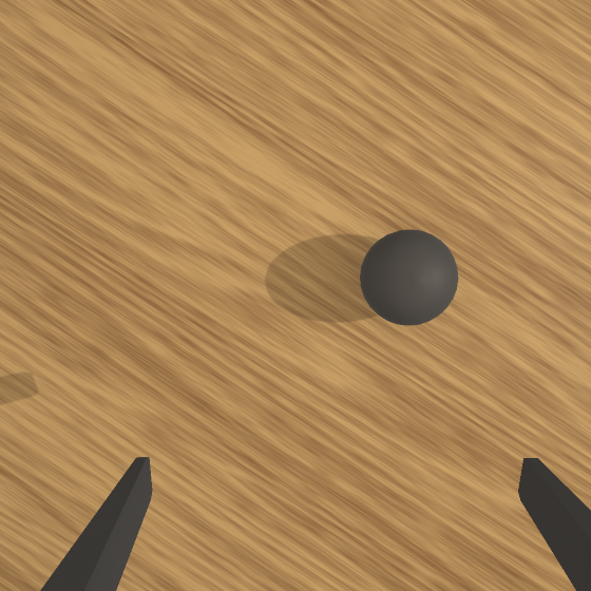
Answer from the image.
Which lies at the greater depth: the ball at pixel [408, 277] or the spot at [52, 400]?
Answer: spot at [52, 400]
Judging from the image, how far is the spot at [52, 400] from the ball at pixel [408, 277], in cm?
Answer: 18.0
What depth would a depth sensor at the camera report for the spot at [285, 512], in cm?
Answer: 24.0
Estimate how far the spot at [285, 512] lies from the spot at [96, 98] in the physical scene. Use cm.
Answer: 21.4
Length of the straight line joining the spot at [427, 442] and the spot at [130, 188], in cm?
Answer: 18.2
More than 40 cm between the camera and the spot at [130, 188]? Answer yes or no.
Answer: No
